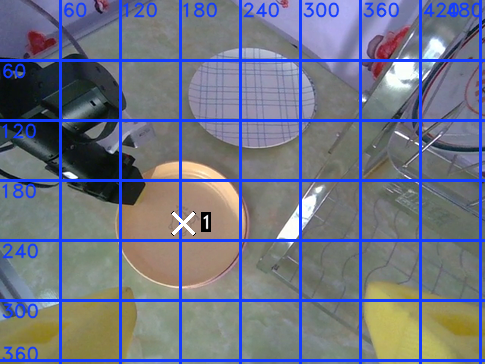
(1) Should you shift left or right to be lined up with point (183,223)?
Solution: That's left.
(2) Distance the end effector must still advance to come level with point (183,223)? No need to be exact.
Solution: Point (183,223): 35 cm.
